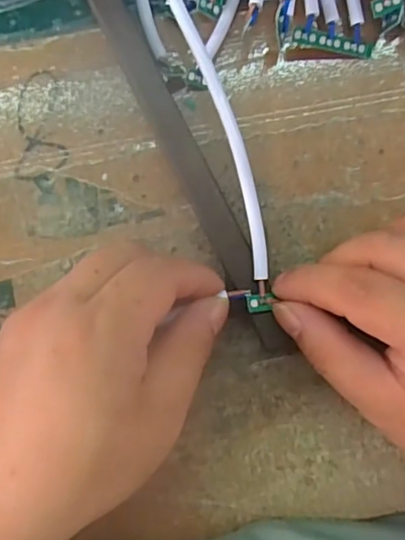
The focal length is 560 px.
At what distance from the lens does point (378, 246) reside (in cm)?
23.7

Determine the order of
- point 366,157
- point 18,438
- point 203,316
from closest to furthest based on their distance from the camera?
point 18,438, point 203,316, point 366,157

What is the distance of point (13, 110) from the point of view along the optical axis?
0.278 meters

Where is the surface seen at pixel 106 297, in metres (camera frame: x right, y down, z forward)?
(-0.036, 0.010, 0.208)

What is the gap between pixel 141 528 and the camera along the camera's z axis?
0.918ft

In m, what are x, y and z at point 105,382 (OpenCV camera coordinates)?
(-0.034, 0.039, 0.196)

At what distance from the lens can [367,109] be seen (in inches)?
10.90

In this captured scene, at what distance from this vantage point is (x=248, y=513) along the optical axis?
0.280 meters

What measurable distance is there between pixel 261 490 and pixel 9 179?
7.81 inches

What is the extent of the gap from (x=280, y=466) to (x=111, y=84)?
0.676 ft

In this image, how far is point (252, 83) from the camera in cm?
27.6

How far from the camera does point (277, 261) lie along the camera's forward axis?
0.279m

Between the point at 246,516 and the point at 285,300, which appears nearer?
the point at 285,300

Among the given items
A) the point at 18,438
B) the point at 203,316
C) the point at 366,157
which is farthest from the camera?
the point at 366,157

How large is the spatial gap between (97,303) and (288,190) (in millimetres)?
120

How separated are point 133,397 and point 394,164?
0.170 metres

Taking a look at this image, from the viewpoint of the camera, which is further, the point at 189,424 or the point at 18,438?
the point at 189,424

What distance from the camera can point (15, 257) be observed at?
28.0 cm

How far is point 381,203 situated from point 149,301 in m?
0.135

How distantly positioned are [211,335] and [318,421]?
0.268 feet

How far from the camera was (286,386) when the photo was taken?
0.920ft

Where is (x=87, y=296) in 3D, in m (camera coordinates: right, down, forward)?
(-0.043, 0.010, 0.210)
